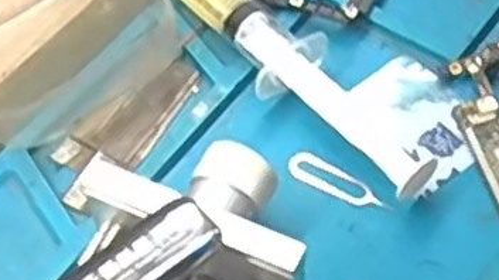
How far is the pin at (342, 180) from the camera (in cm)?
26.3
